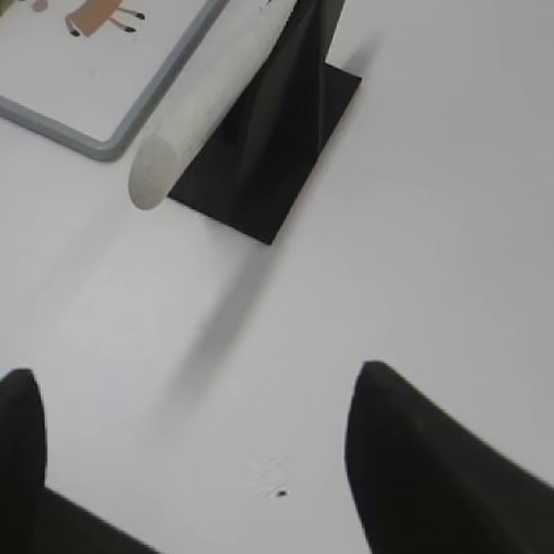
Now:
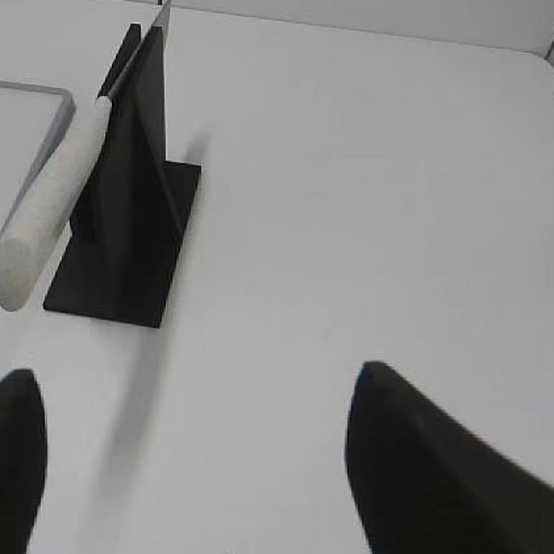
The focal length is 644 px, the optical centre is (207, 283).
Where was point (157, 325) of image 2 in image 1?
[269, 242]
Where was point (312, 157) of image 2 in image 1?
[487, 98]
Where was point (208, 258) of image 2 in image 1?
[340, 184]
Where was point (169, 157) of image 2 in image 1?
[328, 60]
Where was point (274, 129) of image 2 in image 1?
[454, 54]
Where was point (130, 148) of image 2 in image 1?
[299, 49]
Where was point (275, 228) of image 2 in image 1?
[421, 170]
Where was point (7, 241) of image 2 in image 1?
[154, 139]
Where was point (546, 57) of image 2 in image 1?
out of view
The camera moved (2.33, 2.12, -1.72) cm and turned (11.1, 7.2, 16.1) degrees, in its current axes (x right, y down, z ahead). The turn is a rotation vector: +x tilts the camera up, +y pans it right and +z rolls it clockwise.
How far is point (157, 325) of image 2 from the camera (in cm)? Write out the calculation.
Same point in image 1: (269, 242)
Lens distortion: small
Without the rotation = (269, 242) rotated by (-11.1, -7.2, -16.1) degrees = (193, 361)
Disparity in x = 193 - 157 = 36 px
Pixels from centre = 193 - 207 = -14 px
Depth = (focal length · move right - pixels from centre · move ahead) / disparity = (644 · 2.33 - (-14) · (-1.72)) / 36 = (1500.52 - 24.08) / 36 = 1476.44 / 36 = 41.0 cm
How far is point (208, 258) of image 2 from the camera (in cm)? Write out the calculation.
Same point in image 1: (340, 184)
Lens distortion: small
Without the rotation = (340, 184) rotated by (-11.1, -7.2, -16.1) degrees = (242, 288)
Disparity in x = 242 - 208 = 34 px
Pixels from centre = 242 - 207 = 35 px
Depth = (focal length · move right - pixels from centre · move ahead) / disparity = (644 · 2.33 - 35 · (-1.72)) / 34 = (1500.52 - (-60.2)) / 34 = 1560.72 / 34 = 45.9 cm
